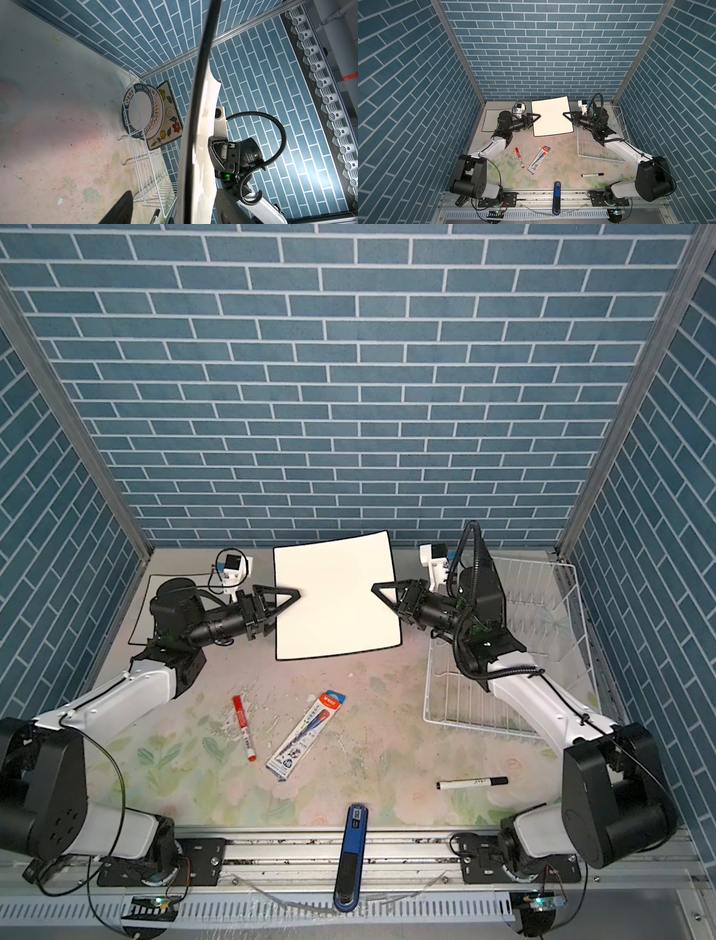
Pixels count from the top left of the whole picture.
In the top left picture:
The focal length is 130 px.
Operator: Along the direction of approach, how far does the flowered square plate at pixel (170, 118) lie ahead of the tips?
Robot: 0.373 m ahead.
